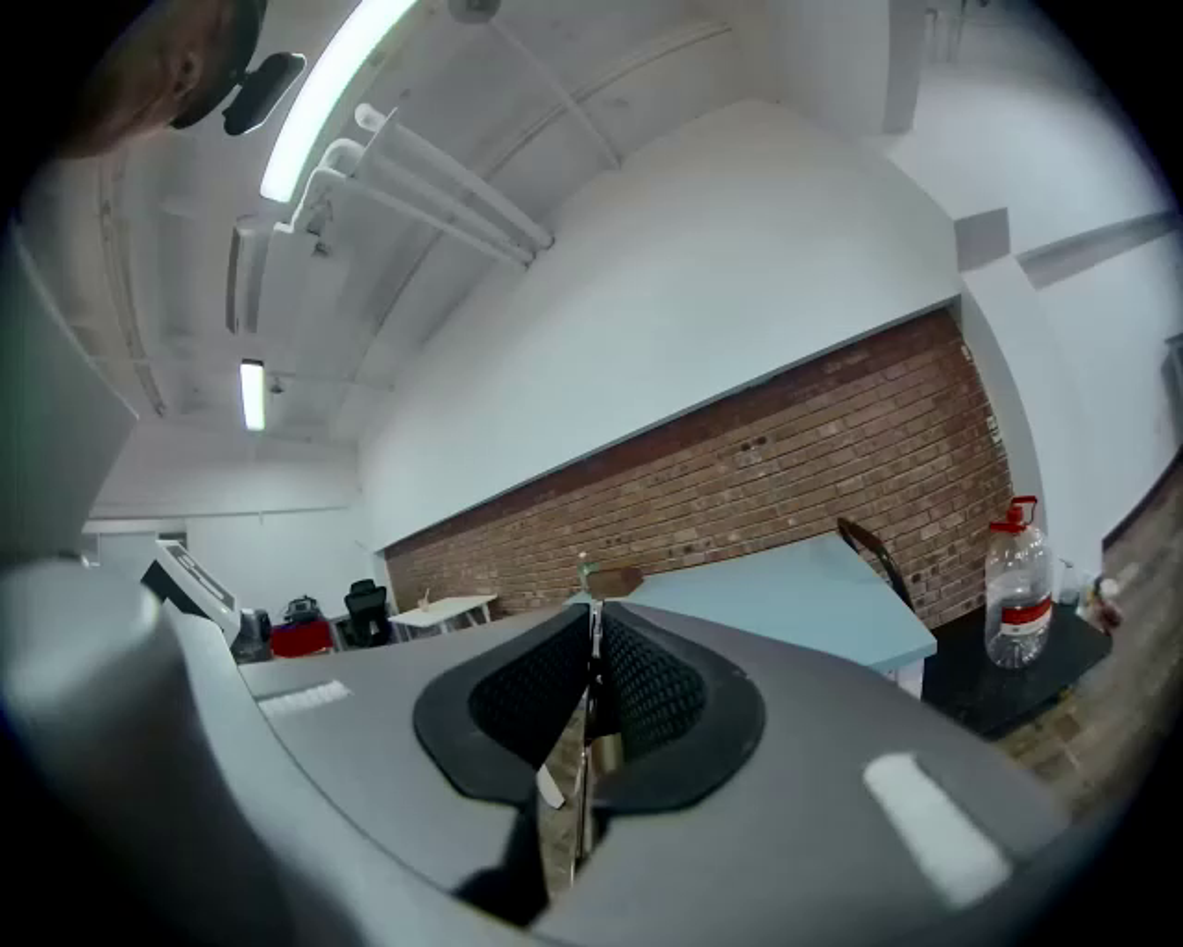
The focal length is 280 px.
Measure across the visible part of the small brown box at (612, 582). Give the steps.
Physical size ≈ 23.4 cm
Edges: (589, 586), (642, 579)
Apparent size = √((642 - 589)² + (586 - 579)²) = 53 px
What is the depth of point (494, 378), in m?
1.70
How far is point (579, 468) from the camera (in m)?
1.51
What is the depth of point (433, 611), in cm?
172.2
